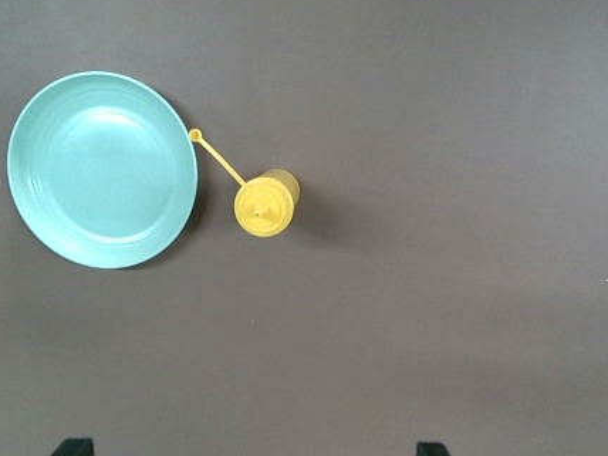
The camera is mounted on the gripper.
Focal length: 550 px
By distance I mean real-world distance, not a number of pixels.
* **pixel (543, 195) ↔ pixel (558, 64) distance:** 129 millimetres.
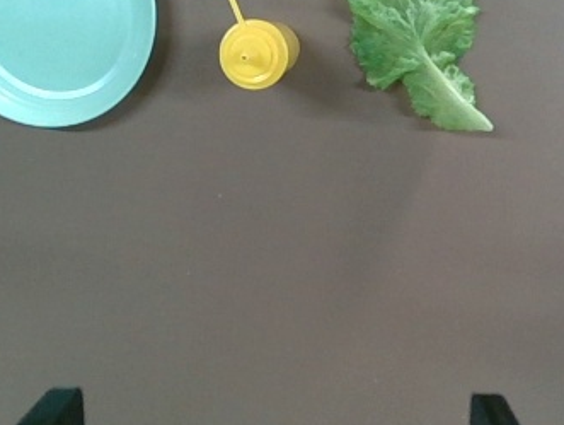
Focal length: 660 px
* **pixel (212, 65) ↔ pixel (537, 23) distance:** 292 millimetres.
